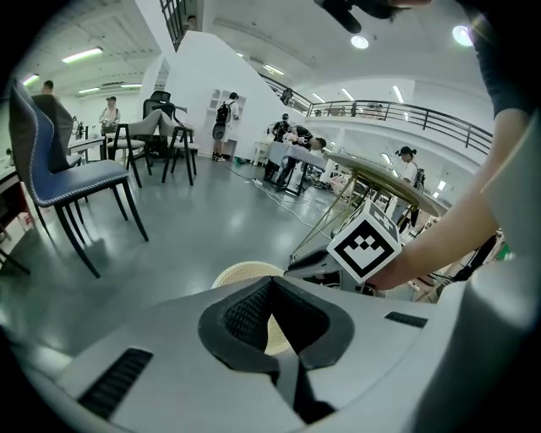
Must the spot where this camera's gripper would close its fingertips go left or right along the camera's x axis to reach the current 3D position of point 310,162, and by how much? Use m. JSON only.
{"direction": "right", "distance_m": 0.628}

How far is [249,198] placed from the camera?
1.575m

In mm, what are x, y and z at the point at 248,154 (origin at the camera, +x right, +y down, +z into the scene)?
(-711, -2024, 4143)

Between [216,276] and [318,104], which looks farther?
[318,104]

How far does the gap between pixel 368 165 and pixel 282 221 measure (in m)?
1.087

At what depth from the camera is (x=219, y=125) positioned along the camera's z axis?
8.291 feet

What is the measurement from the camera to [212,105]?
2.724 meters

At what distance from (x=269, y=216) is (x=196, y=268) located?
864 mm

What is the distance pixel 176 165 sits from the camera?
1.874m

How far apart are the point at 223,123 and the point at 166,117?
185.9 cm

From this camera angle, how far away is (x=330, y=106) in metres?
4.521

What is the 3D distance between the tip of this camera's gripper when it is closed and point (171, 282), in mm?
653

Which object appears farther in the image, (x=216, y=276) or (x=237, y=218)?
(x=237, y=218)

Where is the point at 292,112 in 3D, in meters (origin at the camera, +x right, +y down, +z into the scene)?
(1.063, -4.812, 5.116)

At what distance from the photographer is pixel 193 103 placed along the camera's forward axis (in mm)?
2511

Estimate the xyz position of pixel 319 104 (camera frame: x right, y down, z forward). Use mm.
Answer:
(2540, -5505, 5074)

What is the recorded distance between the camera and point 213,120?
9.738ft

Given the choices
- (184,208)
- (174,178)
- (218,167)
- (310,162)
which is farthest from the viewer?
(218,167)

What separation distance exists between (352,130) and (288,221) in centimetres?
491.6

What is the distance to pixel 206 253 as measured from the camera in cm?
69.4

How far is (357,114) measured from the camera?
12.445 ft

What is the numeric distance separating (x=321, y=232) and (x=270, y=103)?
4.414m

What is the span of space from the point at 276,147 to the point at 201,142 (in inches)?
90.76

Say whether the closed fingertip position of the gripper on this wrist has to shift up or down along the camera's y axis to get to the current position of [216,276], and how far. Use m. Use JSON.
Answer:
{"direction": "down", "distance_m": 0.274}

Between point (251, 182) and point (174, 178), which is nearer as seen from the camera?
point (174, 178)

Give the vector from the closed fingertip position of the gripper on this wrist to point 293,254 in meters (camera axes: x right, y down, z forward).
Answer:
(0.168, 0.254, 0.794)

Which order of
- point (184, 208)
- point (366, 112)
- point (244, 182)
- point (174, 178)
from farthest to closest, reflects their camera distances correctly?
point (366, 112) → point (244, 182) → point (174, 178) → point (184, 208)
